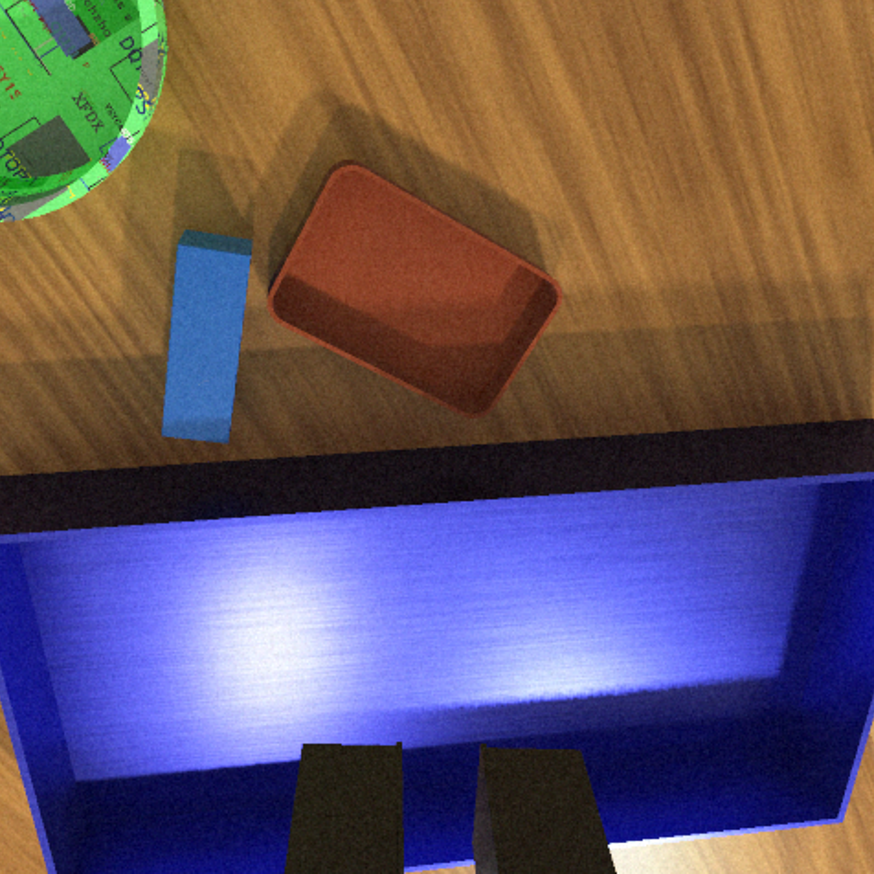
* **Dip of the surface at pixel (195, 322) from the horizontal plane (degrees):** 0°
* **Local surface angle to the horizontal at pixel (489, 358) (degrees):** 1°
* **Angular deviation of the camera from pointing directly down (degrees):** 27°
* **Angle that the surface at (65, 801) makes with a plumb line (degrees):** 0°
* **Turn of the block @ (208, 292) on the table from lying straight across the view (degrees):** 78°
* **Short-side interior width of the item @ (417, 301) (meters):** 0.06 metres
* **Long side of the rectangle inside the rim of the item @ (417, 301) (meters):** 0.09 metres
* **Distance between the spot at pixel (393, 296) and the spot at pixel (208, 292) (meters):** 0.07 metres
